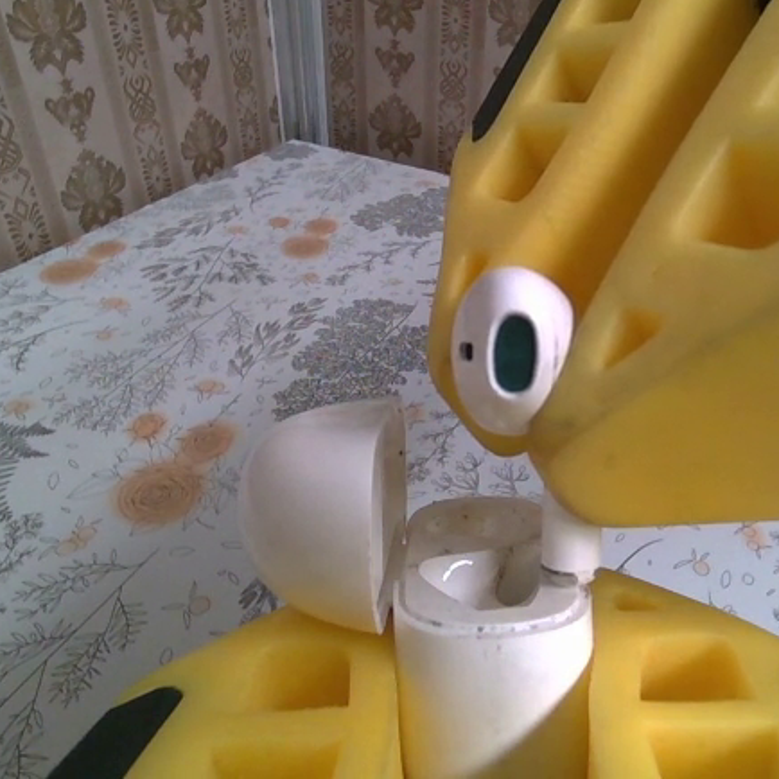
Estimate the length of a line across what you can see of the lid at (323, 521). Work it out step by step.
Physical size ≈ 2.1 cm
Endpoints: (323, 408), (323, 620)
Size in pixels = 620 - 408 = 212 px
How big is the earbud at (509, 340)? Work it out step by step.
Physical size ≈ 1.5 cm
Endpoints: (473, 419), (540, 274)
Size in pixels = √((540 - 473)² + (419 - 274)²) = 160 px
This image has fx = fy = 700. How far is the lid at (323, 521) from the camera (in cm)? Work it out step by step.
Distance from the camera = focal length × physical size / size in pixels = 700 × 2.1 / 212 = 6.9 cm
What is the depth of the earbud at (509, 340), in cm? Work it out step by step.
Distance from the camera = focal length × physical size / size in pixels = 700 × 1.5 / 160 = 6.6 cm
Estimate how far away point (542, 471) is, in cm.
6.3
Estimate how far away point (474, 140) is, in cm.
9.0
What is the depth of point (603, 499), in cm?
6.3
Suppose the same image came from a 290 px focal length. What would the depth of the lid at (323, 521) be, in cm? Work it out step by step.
Distance from the camera = focal length × physical size / size in pixels = 290 × 2.1 / 212 = 2.9 cm
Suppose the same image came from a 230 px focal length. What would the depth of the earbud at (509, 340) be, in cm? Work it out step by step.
Distance from the camera = focal length × physical size / size in pixels = 230 × 1.5 / 160 = 2.2 cm
